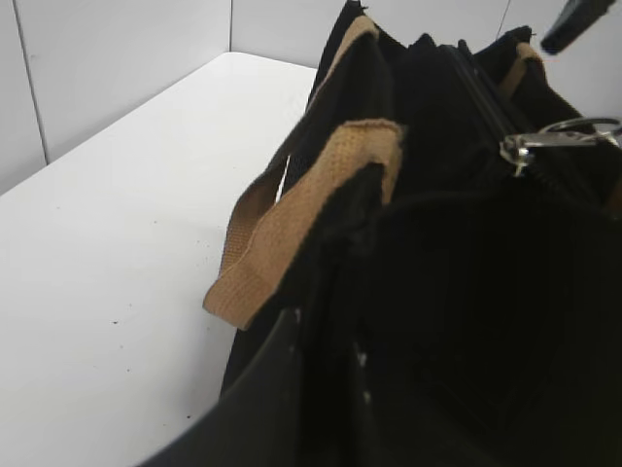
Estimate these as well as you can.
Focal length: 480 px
Does the spot at <299, 62> or the spot at <57, 219> sit farther from the camera?

The spot at <299, 62>.

From the spot at <66, 375>, how far is the spot at <49, 269>?

8.8 cm.

Relative to the camera, is the spot at <66, 375> farther off than the spot at <187, 209>?

No.

Is the spot at <353, 378> less than 4 cm from the camera?

No.

Which has the lower depth value, the spot at <49, 269> or the spot at <211, 80>?

The spot at <49, 269>.

